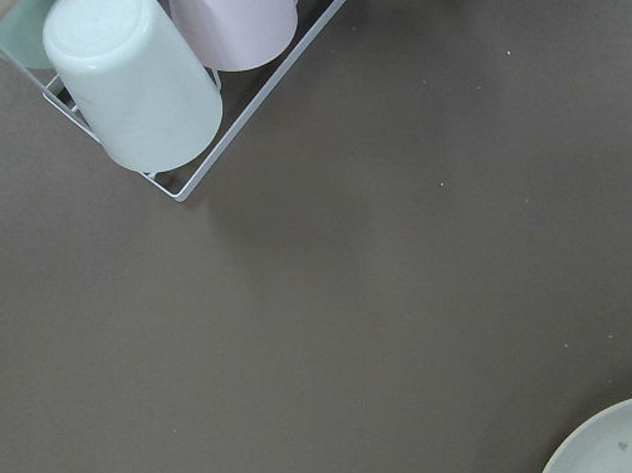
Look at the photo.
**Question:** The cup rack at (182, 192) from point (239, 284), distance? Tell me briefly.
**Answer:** Looks like 7.7 cm.

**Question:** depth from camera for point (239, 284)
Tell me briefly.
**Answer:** 41.4 cm or so.

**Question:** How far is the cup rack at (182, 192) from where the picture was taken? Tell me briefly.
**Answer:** Maybe 41.9 cm.

